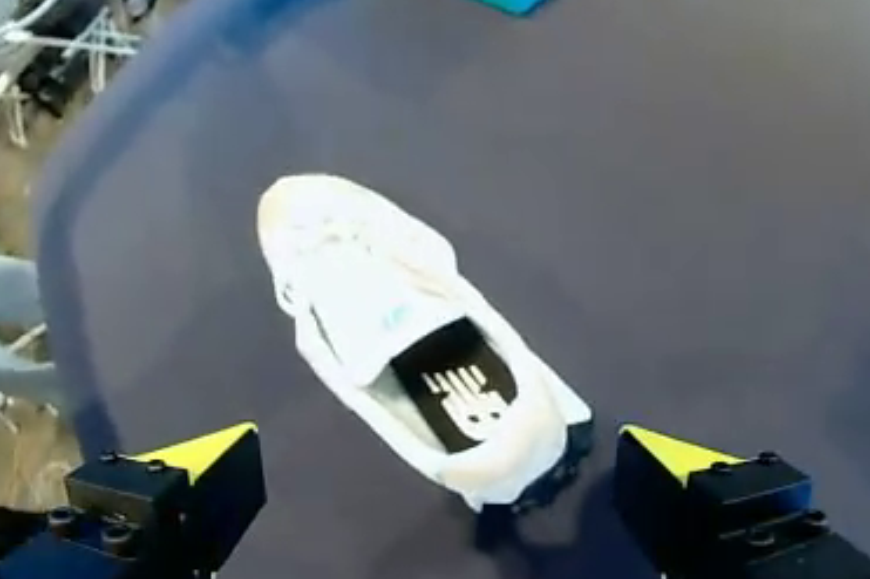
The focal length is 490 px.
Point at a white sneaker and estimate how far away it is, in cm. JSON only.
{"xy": [395, 329], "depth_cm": 23.9}
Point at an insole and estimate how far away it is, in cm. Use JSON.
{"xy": [451, 376], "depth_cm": 28.5}
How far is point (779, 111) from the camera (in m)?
0.32
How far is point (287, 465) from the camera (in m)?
0.33
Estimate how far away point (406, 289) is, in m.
0.25
